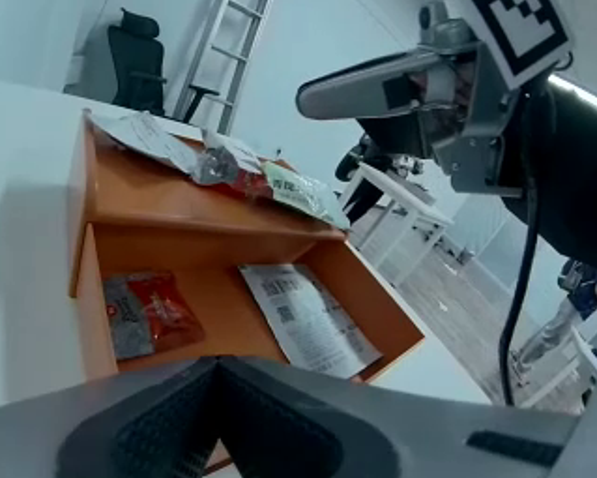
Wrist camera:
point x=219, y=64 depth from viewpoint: 6.8 ft
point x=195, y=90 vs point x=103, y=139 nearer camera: point x=103, y=139
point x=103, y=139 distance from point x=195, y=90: 6.3 ft
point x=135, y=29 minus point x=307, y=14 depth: -2.8 ft
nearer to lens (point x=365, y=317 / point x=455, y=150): point x=455, y=150
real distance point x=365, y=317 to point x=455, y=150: 0.5 ft
